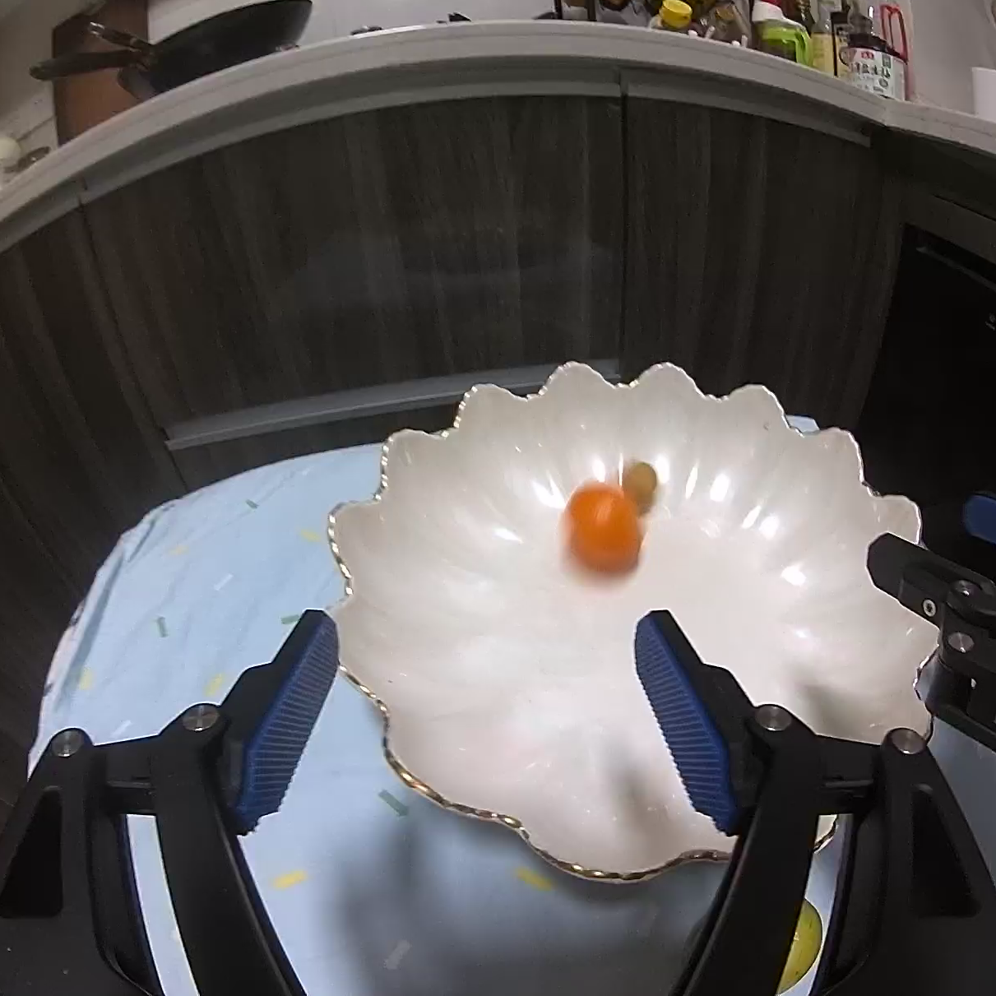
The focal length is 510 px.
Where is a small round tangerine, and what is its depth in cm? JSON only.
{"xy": [604, 525], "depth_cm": 25.2}
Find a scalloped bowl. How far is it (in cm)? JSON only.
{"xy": [493, 655], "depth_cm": 23.5}
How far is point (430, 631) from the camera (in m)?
0.229
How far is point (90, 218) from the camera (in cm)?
37.2
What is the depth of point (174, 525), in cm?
32.4
